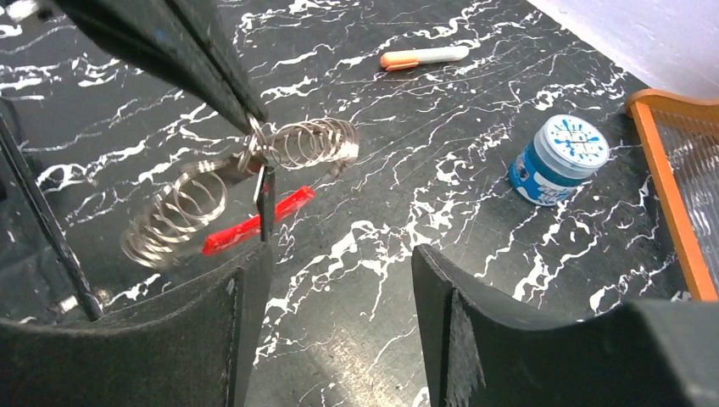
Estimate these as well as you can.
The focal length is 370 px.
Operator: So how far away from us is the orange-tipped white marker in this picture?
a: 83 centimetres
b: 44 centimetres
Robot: b
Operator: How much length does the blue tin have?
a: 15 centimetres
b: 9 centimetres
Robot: b
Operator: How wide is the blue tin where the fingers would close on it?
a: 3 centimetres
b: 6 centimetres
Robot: b
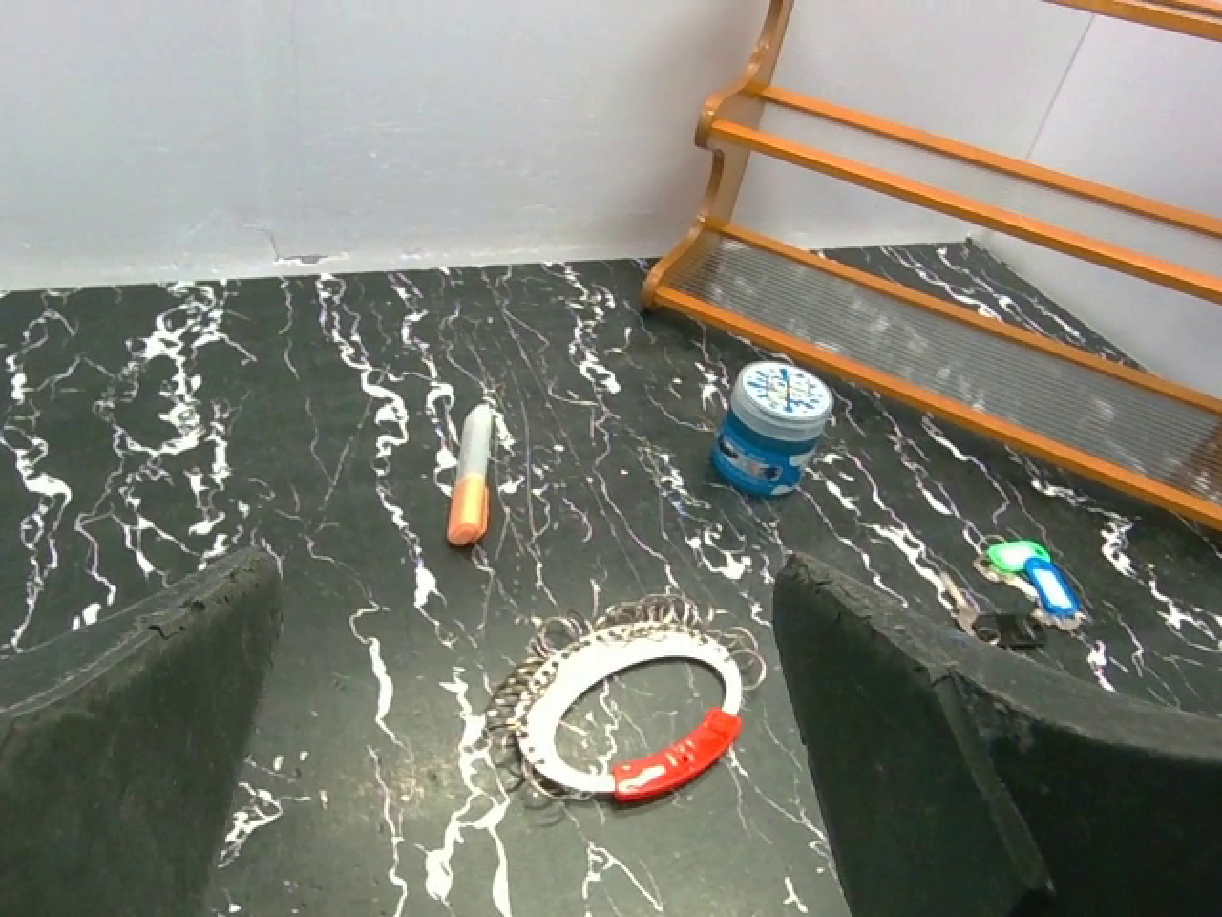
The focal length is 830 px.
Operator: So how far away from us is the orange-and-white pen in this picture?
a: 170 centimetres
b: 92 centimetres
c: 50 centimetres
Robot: c
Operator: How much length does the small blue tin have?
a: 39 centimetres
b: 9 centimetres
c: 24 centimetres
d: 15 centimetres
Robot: b
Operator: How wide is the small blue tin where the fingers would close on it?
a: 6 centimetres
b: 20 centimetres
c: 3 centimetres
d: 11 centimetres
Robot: a
